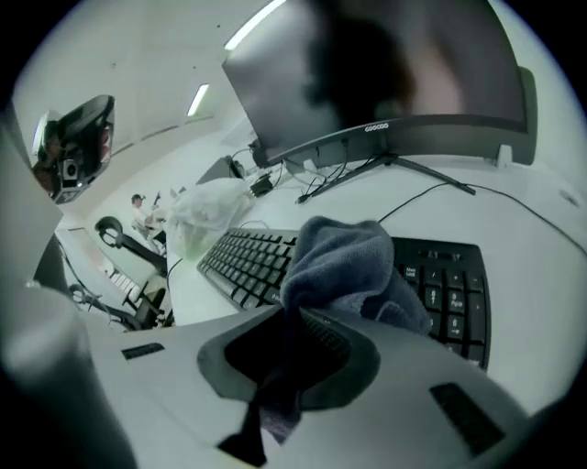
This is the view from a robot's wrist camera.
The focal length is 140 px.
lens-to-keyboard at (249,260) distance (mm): 206
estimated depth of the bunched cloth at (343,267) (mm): 102
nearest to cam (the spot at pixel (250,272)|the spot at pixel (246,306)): spot at pixel (246,306)
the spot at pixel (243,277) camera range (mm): 183
